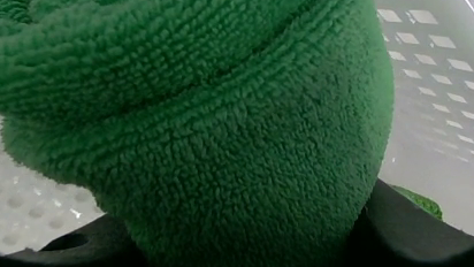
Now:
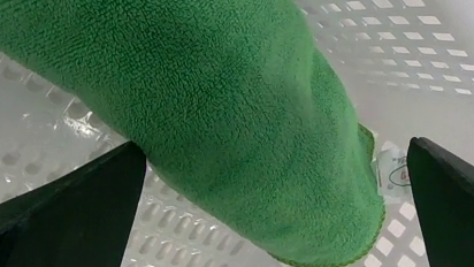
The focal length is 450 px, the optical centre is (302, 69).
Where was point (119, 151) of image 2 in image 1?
on the gripper
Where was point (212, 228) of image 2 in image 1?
hidden
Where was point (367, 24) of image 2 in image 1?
[422, 93]
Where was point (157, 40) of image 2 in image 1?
moved
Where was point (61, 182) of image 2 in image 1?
on the gripper
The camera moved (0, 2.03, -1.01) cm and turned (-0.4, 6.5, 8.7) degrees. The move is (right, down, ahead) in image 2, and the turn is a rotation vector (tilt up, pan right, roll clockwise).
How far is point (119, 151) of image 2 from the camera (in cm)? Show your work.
Same point in image 1: it moves with the camera, so can't triangulate
Estimated depth ≈ 12.9 cm
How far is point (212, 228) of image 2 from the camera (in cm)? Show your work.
Same point in image 1: hidden, so can't triangulate
Estimated depth ≈ 24.2 cm
